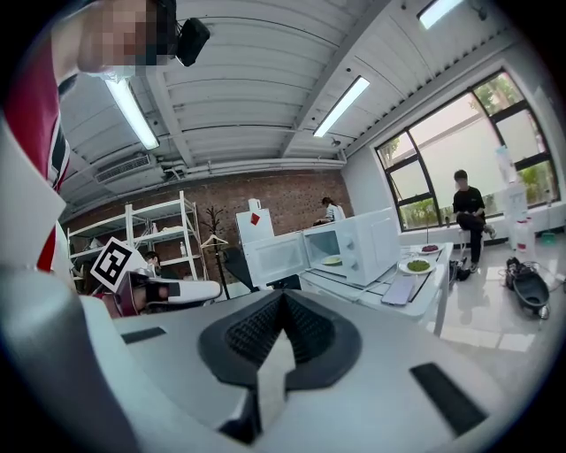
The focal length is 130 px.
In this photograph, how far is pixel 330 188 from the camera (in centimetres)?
310.7

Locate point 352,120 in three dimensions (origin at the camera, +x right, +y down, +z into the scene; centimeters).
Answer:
(129.1, -187.8, 197.9)

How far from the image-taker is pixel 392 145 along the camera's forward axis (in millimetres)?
2090

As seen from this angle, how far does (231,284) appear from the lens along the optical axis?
2054 millimetres

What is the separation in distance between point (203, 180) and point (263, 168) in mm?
1186

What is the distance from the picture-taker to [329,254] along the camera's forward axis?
77.2 cm

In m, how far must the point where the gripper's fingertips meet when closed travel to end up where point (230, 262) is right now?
1.307

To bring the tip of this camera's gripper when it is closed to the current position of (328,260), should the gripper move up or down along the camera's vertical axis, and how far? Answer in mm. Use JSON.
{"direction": "down", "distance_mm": 145}

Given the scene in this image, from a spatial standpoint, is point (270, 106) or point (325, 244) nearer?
point (325, 244)

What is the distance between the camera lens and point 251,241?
1.818 meters

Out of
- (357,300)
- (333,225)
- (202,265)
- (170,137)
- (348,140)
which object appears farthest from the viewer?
(348,140)

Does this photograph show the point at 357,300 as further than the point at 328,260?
No

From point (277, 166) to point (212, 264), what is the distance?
7.182 feet

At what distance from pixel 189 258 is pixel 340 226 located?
1796 millimetres

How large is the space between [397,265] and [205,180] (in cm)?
284.6

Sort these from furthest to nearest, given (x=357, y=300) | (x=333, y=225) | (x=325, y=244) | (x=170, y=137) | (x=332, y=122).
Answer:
(x=332, y=122) → (x=170, y=137) → (x=325, y=244) → (x=333, y=225) → (x=357, y=300)

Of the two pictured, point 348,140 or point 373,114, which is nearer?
point 373,114

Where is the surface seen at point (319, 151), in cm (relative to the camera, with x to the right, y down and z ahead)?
(87.1, -166.4, 292.8)

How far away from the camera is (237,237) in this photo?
2.292 metres

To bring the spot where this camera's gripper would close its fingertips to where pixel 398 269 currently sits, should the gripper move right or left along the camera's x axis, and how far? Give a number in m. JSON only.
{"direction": "right", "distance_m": 0.436}

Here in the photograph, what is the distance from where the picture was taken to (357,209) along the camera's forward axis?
3085mm

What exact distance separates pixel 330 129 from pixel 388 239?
2.617 metres

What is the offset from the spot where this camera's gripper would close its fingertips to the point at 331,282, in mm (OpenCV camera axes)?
(209, 207, 410)

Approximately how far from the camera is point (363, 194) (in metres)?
2.870

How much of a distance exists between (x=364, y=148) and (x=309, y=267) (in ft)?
10.337

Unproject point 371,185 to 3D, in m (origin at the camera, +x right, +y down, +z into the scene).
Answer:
(1.980, -0.801, 2.614)

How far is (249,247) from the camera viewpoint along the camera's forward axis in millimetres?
651
